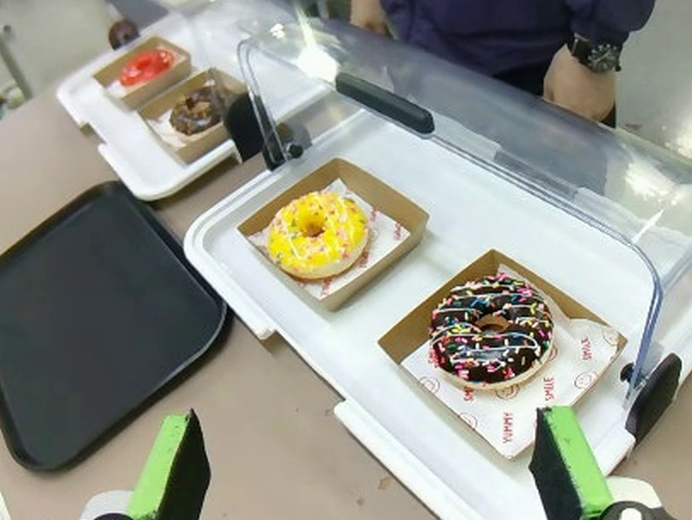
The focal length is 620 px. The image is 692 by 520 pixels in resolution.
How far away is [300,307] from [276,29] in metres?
0.261

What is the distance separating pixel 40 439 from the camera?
0.522 meters

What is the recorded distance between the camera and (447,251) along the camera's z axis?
55.0cm

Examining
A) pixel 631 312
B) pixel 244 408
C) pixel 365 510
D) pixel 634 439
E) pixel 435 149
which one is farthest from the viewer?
pixel 435 149

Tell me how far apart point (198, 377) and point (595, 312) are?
0.342 metres

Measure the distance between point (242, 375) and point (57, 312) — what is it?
25.8 centimetres

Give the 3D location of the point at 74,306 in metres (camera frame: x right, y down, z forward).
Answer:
(-0.296, 0.052, 0.628)

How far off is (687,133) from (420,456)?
185.2cm

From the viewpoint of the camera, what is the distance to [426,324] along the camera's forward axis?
48.0cm

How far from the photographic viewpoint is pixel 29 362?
23.21 inches

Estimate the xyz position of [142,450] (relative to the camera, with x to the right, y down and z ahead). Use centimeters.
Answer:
(-17.5, 16.2, 49.1)

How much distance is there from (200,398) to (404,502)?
0.201m

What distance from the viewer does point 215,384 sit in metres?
0.520

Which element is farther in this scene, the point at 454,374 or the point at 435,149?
the point at 435,149

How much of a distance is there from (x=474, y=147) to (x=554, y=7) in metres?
0.423

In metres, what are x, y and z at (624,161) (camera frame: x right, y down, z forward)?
(0.171, -0.060, 0.351)

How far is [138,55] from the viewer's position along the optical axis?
95.8 cm

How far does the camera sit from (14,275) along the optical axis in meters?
0.690

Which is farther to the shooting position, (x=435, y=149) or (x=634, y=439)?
(x=435, y=149)

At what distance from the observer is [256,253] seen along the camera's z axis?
597 mm

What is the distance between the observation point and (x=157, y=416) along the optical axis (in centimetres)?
50.9

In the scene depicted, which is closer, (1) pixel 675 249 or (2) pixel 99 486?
(1) pixel 675 249

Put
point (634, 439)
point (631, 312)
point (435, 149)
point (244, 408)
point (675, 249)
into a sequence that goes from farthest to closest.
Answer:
point (435, 149) > point (244, 408) > point (631, 312) > point (634, 439) > point (675, 249)
